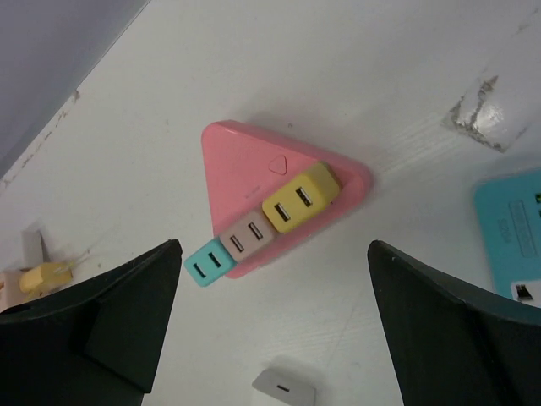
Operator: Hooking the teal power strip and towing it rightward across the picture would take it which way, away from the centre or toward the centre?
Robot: away from the centre
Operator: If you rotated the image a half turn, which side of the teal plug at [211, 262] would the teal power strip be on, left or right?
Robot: left
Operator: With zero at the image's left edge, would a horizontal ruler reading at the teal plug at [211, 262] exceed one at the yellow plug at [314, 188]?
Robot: no
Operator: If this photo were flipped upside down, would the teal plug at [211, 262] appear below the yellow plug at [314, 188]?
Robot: no
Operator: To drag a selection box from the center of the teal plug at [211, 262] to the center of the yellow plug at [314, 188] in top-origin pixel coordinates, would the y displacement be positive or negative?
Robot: negative
